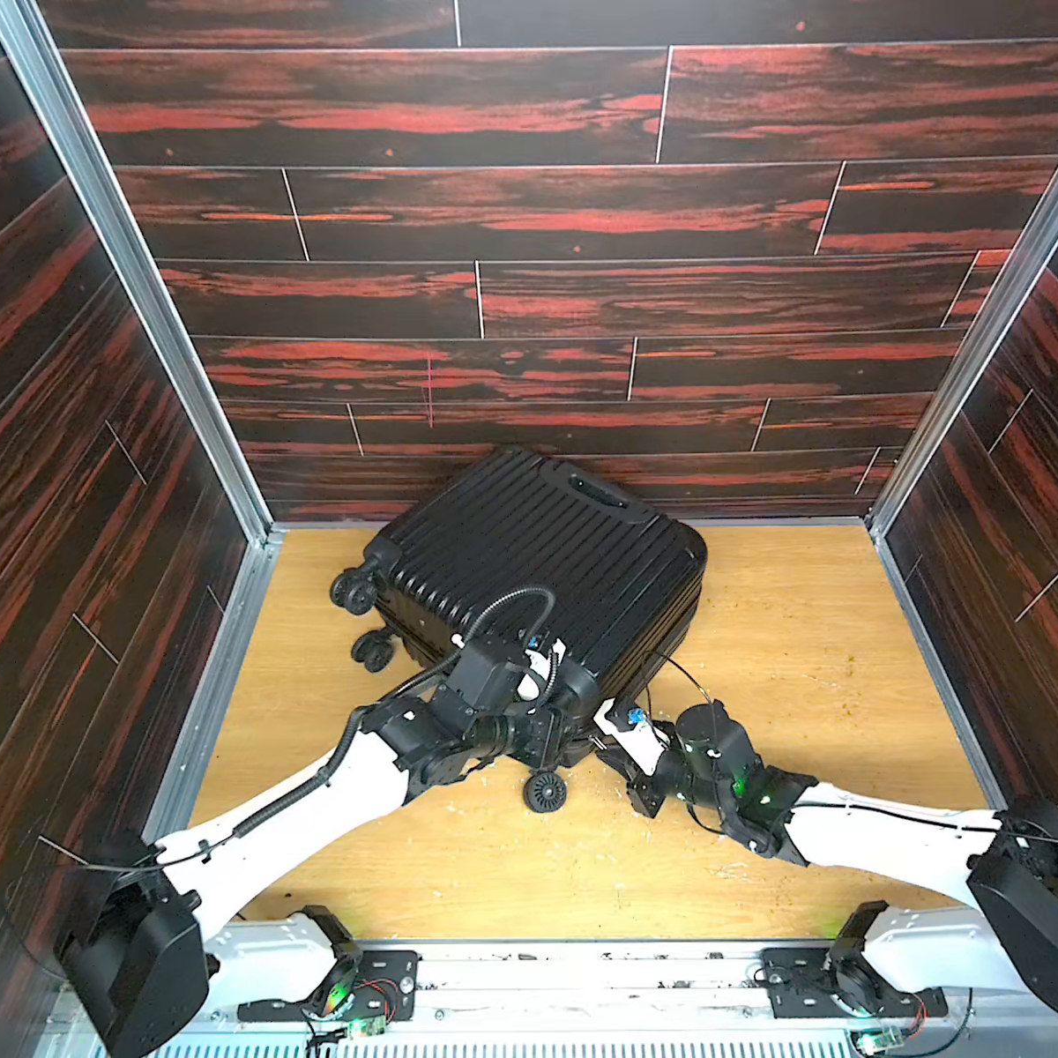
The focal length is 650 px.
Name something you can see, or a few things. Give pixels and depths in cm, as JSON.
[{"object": "silver aluminium front rail", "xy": [480, 1000], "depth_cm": 74.6}]
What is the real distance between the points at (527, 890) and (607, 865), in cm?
10.9
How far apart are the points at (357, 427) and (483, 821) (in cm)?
65.8
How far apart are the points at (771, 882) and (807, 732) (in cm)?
22.9
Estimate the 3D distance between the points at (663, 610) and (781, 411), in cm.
43.5
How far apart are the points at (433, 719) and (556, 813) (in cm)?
35.5
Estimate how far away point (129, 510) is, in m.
0.877
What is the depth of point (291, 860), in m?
0.477
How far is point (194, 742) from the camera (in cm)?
99.0
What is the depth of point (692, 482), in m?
1.161
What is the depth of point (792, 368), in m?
0.990
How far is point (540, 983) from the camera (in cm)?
76.9
